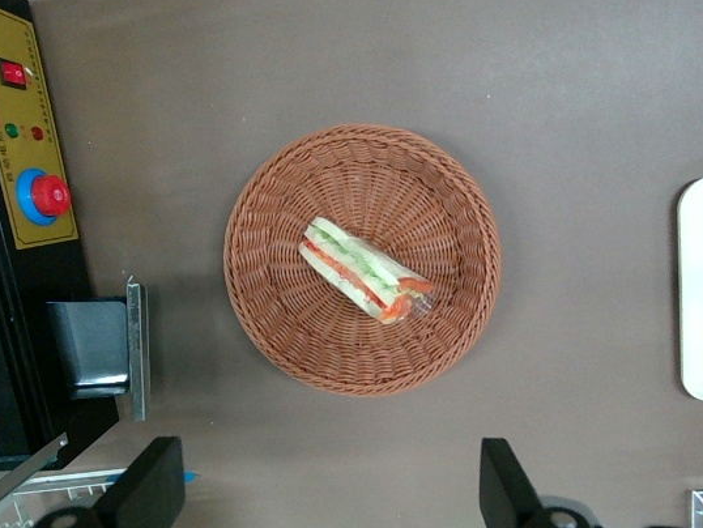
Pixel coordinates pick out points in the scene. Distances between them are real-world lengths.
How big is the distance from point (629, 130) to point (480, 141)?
0.521 feet

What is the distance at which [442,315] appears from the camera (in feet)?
1.888

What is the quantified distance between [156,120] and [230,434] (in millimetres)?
391

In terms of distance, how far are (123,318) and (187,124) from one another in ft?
0.733

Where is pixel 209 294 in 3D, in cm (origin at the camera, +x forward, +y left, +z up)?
(61.6, 17.0, -3.7)

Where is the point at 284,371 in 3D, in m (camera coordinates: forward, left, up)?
(0.628, 0.083, -0.134)

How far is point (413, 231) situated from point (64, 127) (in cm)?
41.2

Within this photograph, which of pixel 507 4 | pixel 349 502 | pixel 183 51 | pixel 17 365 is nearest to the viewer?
pixel 17 365

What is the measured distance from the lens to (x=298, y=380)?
628mm

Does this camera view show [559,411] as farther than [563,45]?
Yes

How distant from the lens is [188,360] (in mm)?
636

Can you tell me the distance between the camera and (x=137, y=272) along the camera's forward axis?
2.028ft

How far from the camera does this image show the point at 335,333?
1.960ft

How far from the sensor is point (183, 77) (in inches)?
22.39

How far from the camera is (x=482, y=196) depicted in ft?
1.665

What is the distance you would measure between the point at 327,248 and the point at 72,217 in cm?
30.1

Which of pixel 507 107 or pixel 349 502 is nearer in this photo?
pixel 507 107

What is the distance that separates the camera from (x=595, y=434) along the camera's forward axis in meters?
0.606

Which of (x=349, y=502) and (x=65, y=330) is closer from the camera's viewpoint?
(x=65, y=330)

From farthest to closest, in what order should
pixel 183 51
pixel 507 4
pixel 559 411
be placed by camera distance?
pixel 559 411 > pixel 183 51 > pixel 507 4

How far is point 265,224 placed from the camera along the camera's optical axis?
56.8cm

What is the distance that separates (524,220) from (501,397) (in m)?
0.219

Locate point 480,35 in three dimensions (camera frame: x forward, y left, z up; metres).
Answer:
(0.532, -0.135, 0.238)
